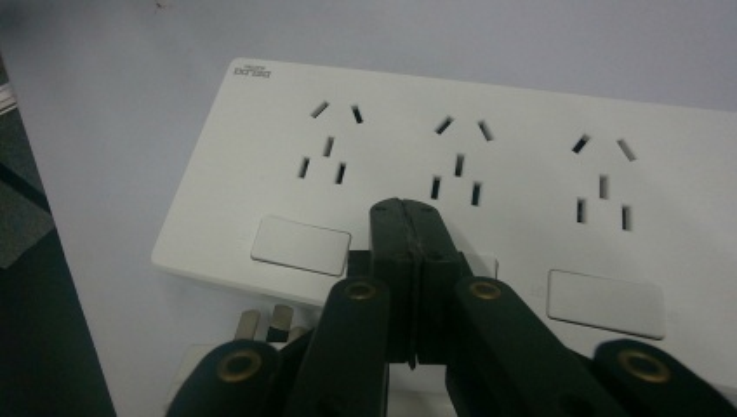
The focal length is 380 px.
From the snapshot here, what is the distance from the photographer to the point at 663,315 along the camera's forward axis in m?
0.100

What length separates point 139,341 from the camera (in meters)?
0.138

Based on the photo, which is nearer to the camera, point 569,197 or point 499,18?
point 569,197

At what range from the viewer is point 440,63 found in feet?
0.548

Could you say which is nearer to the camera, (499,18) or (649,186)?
(649,186)

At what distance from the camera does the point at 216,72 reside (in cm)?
17.8

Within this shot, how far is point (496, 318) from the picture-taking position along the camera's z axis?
6.3cm

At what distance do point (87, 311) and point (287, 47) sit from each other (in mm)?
140

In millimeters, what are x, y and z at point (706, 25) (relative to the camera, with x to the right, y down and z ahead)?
(145, -78, 161)

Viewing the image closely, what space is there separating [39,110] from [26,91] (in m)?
0.016

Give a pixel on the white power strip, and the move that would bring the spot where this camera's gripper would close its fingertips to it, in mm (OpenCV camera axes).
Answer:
(485, 183), offset (28, -14, 6)

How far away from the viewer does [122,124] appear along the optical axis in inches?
6.81

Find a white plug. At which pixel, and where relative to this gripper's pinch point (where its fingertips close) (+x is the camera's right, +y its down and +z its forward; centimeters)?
[251, 325], offset (-4.7, 3.2, 1.1)

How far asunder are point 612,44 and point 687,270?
107mm

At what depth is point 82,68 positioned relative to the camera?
0.188 meters

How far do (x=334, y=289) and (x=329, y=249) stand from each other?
0.044 metres

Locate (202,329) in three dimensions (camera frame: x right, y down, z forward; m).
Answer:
(-0.060, 0.044, 0.137)

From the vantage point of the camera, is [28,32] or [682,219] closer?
[682,219]

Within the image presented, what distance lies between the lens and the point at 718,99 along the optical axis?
0.148 metres
